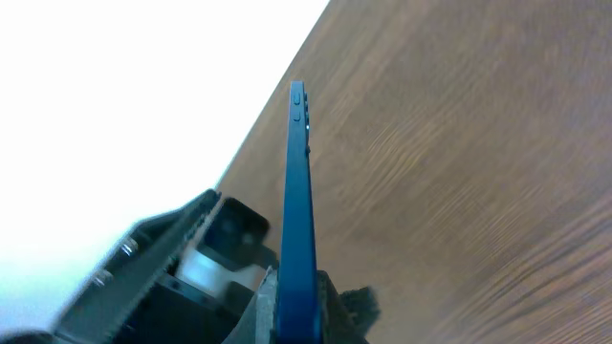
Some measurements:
Work out how far the point at (209, 77) is from the camera's viewpoint. I need it in inches. Number only.
16.6

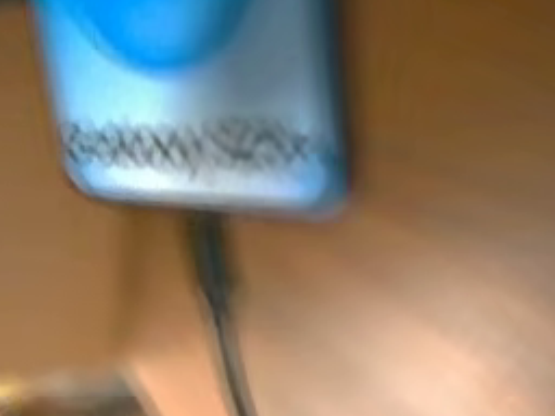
Work out how far the point at (441, 87) is from the camera's viewpoint. I need it in inches. Number only.
14.9

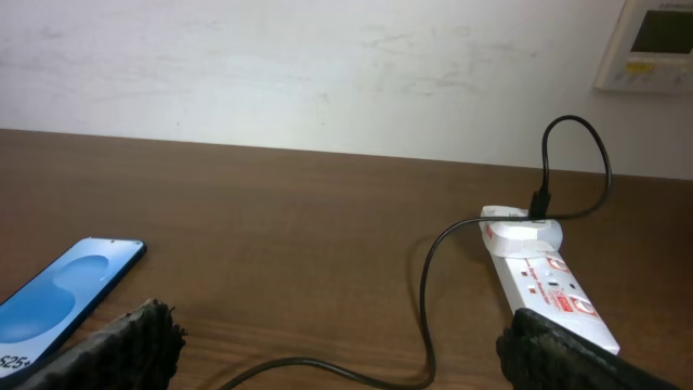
Work out how far the point at (646, 130) is from the camera's viewpoint. I need it in inches. Number only.
22.2

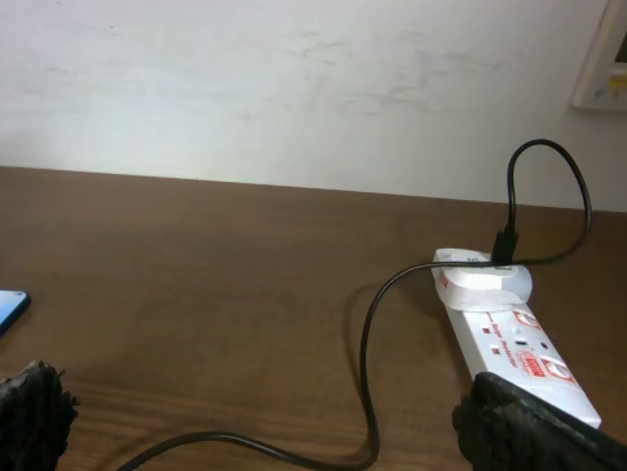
Work out how far the point at (285, 449) is from the camera's viewpoint. I need it in inches. Number only.
10.3

